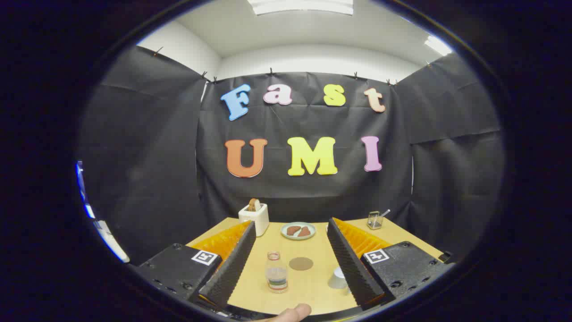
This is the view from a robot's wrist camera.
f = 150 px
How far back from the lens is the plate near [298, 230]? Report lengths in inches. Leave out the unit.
30.1

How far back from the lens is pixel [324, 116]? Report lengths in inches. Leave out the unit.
40.9

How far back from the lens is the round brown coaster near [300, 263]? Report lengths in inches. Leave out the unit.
18.1

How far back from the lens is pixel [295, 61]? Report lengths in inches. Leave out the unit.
43.4

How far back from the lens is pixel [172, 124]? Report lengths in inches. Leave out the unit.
29.7

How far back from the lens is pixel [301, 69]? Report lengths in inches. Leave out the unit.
43.0

